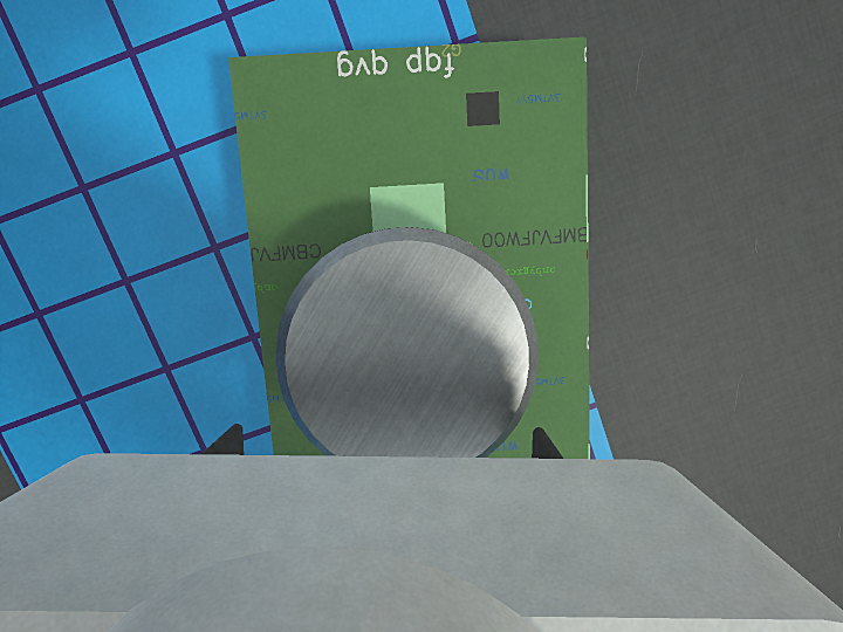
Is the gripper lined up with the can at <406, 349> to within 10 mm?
No.

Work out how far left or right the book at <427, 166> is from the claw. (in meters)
Approximately 0.013 m right.

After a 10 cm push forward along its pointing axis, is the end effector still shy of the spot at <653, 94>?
No.

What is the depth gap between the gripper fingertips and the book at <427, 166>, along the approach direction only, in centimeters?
About 3.4 cm.

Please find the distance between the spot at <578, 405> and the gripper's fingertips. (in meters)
Approximately 0.083 m.

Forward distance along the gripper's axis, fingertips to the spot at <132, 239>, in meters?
Looks like 0.066 m.

